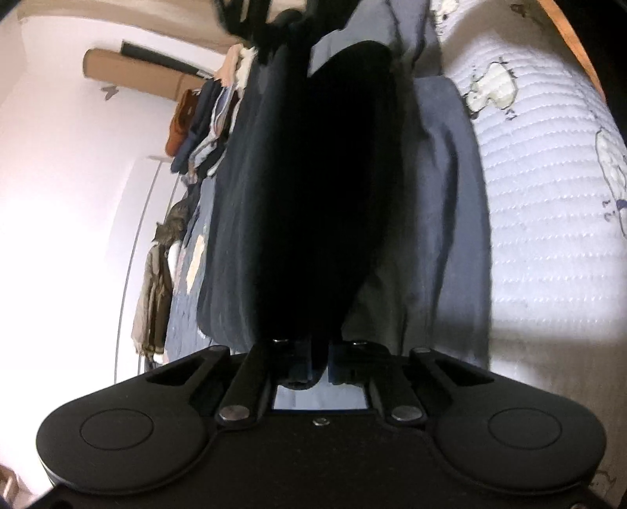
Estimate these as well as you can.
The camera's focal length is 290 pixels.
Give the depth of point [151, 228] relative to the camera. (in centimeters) 170.5cm.
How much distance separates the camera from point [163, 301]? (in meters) 1.408m.
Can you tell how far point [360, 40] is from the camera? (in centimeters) 28.1cm.
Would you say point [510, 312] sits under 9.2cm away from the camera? No.
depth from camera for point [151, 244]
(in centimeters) 168.6cm.
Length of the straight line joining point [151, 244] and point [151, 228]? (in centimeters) 11.4cm.
